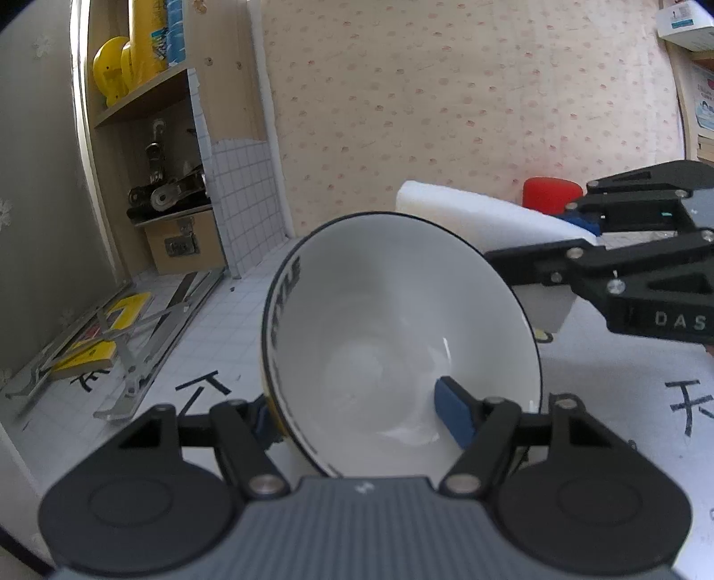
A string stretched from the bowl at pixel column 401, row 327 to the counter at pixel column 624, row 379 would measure 15.4 centimeters.
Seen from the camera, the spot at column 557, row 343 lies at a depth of 20.1 centimeters.
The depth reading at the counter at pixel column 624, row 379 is 15.8 centimeters.
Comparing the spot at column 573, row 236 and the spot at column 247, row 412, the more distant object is the spot at column 573, row 236.
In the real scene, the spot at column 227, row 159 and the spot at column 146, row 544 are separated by 37.2 centimeters, point to point.
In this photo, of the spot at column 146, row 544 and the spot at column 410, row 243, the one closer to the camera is the spot at column 146, row 544.
